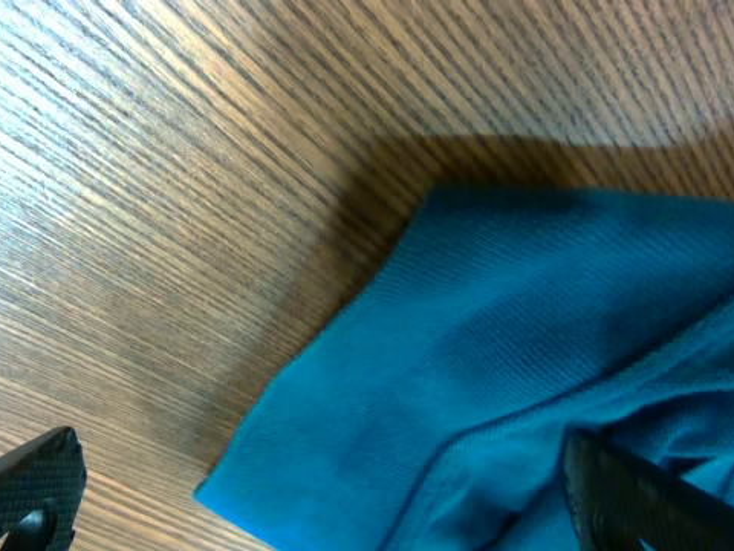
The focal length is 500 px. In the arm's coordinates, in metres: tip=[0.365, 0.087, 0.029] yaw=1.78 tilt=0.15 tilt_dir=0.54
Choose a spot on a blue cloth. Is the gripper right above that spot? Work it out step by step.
Blue cloth: at (595, 308)
Where the gripper would land: (317, 317)
Offset right in the image ≈ 0.067 m
Offset up in the image ≈ 0.010 m
Image right, in the arm's axes = (cos(yaw), sin(yaw)) = (cos(1.78), sin(1.78)) = (-0.208, 0.978)
Image up, in the arm's axes = (-sin(yaw), cos(yaw)) = (-0.978, -0.208)
Move = offset right * image right + offset up * image up = 0.067 * (-0.208, 0.978) + 0.010 * (-0.978, -0.208) = (-0.024, 0.063) m
Target = tip + move = (0.365, 0.087) + (-0.024, 0.063) = (0.341, 0.150) m
Distance to move = sqrt((-0.024)^2 + 0.063^2) = 0.067 m
Lined up (within 0.02 m)? 0.067 >= 0.02, so no
